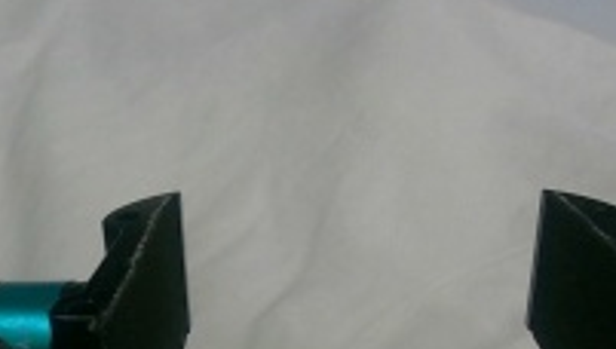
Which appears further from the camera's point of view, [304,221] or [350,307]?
[304,221]

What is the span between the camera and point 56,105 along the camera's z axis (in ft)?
0.830

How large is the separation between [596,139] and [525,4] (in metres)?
0.094

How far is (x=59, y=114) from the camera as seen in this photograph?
24.9 centimetres

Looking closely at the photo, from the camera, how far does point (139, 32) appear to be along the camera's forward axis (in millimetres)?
291

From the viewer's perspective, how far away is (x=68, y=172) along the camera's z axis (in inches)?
8.83

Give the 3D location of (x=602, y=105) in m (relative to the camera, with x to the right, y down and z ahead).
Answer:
(0.105, -0.024, 0.245)

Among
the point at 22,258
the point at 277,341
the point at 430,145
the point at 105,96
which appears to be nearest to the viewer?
the point at 277,341

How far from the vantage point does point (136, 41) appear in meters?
0.286

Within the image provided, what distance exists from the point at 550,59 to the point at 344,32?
0.081 m

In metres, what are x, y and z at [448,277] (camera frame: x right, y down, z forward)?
(0.040, 0.029, 0.187)

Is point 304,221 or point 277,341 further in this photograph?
point 304,221

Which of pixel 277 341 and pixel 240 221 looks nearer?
pixel 277 341

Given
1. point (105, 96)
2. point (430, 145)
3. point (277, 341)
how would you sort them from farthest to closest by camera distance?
point (105, 96)
point (430, 145)
point (277, 341)

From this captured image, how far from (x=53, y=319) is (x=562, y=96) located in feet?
0.699

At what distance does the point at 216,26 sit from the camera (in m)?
0.291

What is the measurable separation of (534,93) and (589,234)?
0.541 ft

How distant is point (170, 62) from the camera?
0.273 meters

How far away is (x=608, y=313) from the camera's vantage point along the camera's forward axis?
0.085 meters

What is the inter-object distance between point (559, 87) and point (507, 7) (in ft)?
0.196

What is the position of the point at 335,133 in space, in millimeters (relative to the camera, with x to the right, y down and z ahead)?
(9, -14, 235)

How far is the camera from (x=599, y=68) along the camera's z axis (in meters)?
0.258

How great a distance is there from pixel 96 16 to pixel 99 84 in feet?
0.179
